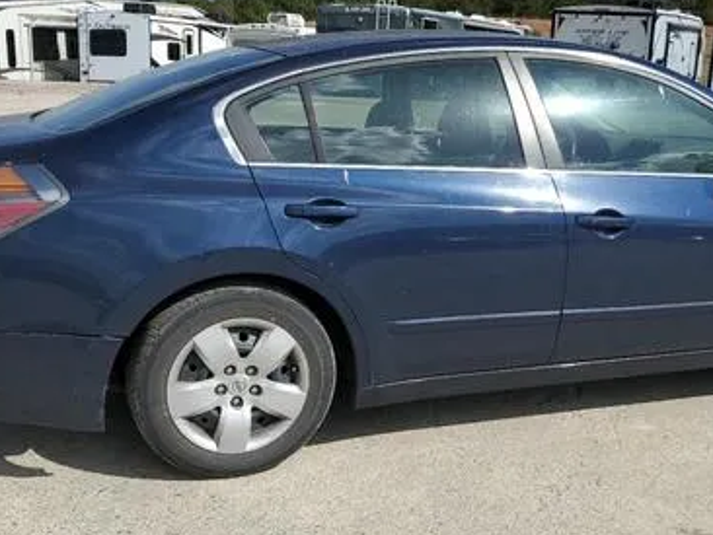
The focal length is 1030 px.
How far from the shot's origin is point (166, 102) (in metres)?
3.64

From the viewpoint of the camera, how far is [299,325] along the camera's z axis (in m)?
3.61

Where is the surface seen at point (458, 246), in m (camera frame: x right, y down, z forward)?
(0.37, -0.08, 3.72)

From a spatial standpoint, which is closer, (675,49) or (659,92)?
(659,92)

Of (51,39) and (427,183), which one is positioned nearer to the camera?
(427,183)

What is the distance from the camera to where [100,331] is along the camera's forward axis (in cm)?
345

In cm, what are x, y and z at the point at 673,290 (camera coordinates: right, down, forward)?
(126, 9, 404)

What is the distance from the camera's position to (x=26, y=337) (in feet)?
11.3

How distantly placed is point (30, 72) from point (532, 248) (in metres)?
35.8

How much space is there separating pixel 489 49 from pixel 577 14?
2230 cm

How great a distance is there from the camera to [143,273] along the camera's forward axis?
11.2 ft

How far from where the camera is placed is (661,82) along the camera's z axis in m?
4.12

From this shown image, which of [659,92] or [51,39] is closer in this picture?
[659,92]

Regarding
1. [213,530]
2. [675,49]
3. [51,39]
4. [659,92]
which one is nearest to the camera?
[213,530]

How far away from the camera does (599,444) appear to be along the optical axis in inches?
158

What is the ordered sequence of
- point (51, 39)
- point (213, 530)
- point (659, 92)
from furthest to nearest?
point (51, 39)
point (659, 92)
point (213, 530)

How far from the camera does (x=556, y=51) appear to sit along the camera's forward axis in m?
4.01

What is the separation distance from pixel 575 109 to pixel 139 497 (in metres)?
2.14

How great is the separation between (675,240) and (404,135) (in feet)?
3.77

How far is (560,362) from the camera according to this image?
4.02 meters

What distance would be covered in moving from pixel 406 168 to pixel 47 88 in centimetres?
2922

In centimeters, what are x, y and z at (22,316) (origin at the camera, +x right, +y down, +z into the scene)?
(-106, 16, 341)

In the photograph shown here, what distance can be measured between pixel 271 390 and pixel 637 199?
157 centimetres
